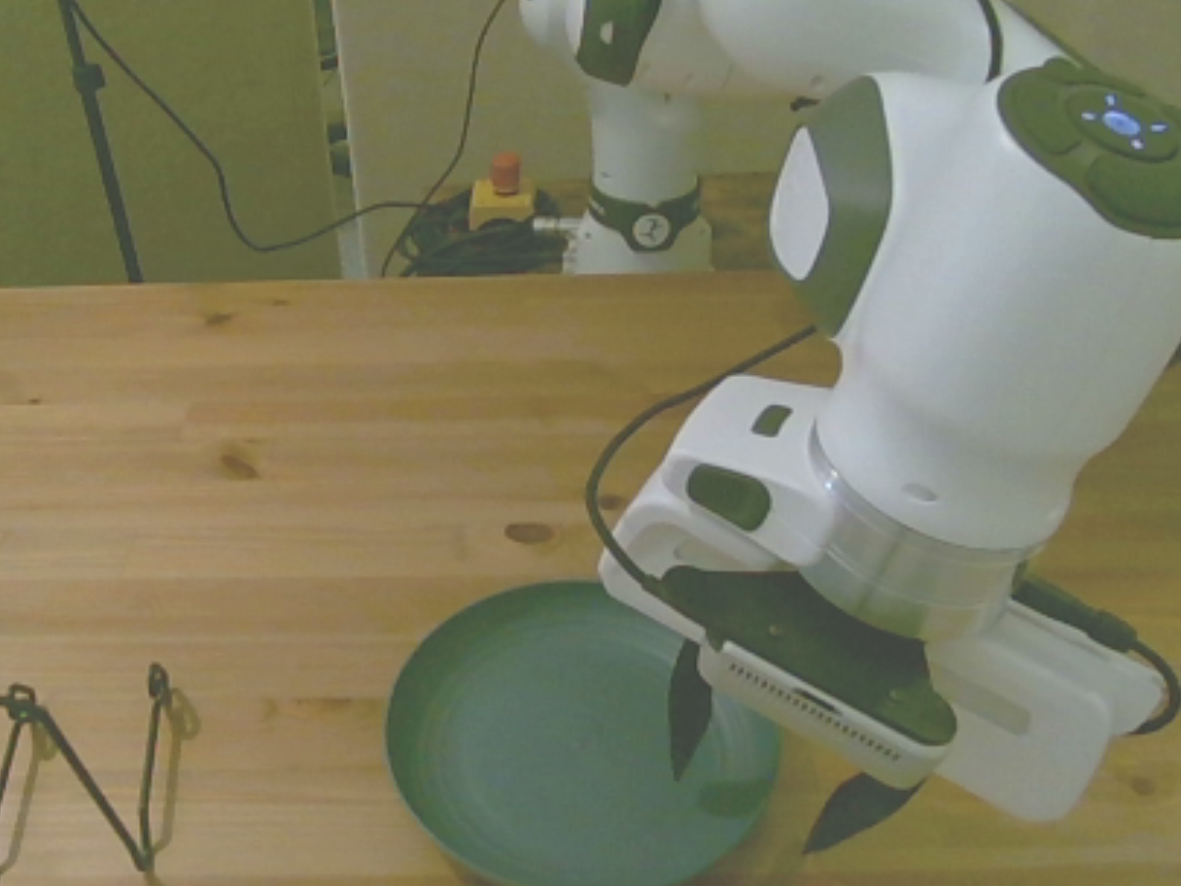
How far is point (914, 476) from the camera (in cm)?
35.8
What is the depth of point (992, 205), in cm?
31.5
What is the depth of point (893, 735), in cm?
43.8
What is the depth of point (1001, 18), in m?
0.528
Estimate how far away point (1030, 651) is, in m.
0.392
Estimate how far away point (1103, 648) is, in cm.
39.1
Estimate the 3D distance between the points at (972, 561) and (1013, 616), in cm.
5.7
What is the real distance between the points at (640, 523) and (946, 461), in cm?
13.5
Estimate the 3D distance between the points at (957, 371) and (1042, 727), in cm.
15.6
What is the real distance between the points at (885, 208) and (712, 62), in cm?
40.7
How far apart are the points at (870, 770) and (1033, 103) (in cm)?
28.0
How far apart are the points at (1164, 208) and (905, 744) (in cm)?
23.4
